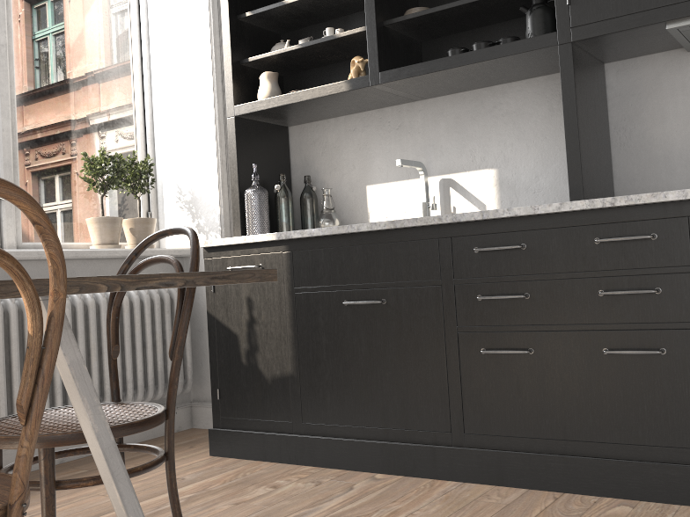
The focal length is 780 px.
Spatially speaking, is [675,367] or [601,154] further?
[601,154]

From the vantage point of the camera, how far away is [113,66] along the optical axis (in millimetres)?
4199

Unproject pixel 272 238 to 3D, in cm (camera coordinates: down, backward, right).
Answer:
(-8, -322, -30)

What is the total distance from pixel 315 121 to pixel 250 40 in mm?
499

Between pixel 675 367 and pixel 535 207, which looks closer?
pixel 675 367

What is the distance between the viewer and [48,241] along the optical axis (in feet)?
3.67

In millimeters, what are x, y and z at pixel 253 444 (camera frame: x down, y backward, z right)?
(784, -3313, -383)

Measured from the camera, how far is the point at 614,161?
3.06m

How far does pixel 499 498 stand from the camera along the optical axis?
2.54m

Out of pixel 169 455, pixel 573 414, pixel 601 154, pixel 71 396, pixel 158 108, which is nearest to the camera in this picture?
pixel 71 396

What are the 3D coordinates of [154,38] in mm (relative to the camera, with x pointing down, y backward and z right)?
(-1226, -4328, -1059)

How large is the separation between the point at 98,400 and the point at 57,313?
439 millimetres

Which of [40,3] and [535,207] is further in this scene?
[40,3]

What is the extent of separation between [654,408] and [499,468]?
0.57 m

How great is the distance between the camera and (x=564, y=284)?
2559mm

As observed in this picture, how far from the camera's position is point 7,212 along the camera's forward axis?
3588 mm

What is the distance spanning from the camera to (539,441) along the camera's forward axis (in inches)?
103

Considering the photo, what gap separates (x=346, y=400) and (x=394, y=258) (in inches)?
23.5

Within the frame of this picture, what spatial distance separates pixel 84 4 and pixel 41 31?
1.07ft

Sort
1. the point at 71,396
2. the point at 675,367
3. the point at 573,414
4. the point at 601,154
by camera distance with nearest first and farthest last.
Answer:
the point at 71,396 < the point at 675,367 < the point at 573,414 < the point at 601,154

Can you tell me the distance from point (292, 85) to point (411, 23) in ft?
2.91

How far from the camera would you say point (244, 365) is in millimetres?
3358

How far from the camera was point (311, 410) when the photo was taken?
10.4ft
